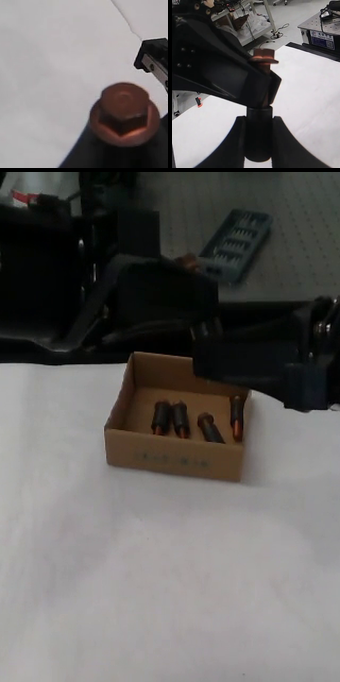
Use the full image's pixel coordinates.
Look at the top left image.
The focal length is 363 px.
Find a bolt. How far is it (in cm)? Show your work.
Pixel: (124, 113)
Opposite edges: (109, 143), (144, 89)
Size in pixels = √((144 − 109)² + (143 − 89)²) = 64 px
True size ≈ 1.7 cm
Depth = focal length × true size / size in pixels = 363 × 1.7 / 64 = 9.6 cm
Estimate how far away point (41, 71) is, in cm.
51.8
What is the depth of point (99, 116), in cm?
9.5
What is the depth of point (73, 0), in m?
0.654
